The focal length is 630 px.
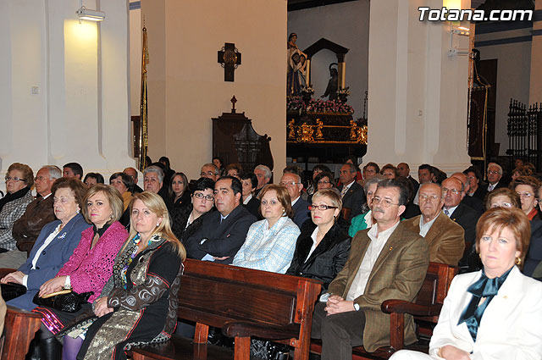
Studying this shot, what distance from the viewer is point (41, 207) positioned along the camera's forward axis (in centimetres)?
561

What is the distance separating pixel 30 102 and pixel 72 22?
3.50ft

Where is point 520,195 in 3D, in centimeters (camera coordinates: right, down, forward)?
(192, 12, 485)

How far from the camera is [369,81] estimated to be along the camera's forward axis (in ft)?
29.8

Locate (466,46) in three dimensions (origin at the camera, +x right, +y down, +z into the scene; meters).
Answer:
(2.90, -1.99, 9.35)

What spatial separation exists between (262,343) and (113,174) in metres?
4.05

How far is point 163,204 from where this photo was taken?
12.1 feet

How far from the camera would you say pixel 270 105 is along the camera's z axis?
14023mm

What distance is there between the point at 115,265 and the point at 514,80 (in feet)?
55.5

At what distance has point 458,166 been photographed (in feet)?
31.0

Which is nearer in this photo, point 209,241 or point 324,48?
point 209,241

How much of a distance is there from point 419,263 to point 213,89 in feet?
33.0

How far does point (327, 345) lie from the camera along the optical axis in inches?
137

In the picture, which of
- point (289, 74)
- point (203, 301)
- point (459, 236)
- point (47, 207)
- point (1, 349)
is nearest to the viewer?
point (1, 349)

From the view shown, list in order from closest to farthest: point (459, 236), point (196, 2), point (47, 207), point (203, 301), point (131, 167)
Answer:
point (203, 301)
point (459, 236)
point (47, 207)
point (131, 167)
point (196, 2)

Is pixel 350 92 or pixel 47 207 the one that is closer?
pixel 47 207

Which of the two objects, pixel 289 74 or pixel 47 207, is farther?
pixel 289 74

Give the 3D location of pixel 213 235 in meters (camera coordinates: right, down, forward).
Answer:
(-0.44, 0.43, 4.87)

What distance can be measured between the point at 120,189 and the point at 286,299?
12.6 feet

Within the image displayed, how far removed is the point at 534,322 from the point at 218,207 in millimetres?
2801

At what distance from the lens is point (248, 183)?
646 cm

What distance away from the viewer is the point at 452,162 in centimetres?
946

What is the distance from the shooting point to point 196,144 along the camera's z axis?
42.3 feet
